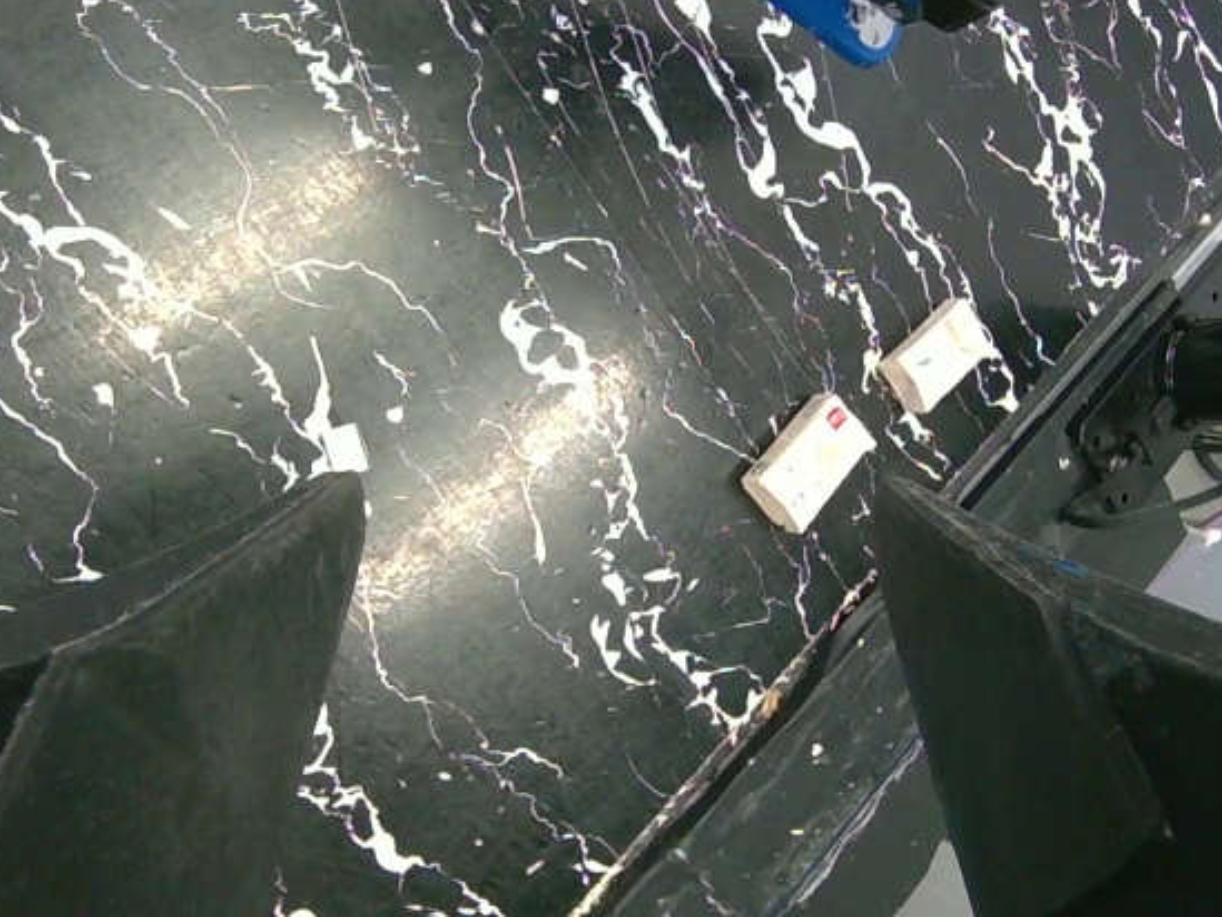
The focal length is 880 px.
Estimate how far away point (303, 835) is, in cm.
29.5
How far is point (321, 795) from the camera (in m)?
0.298
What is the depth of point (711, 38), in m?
0.371
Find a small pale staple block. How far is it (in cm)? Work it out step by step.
Position in the image: (818, 448)
Edge pixels: (766, 512), (852, 412)
Size in pixels = sqrt((852 - 766)^2 + (512 - 412)^2) = 132 px
Actual size: about 5.8 cm
Depth = focal length * actual size / size in pixels = 880 * 5.8 / 132 = 38.7 cm
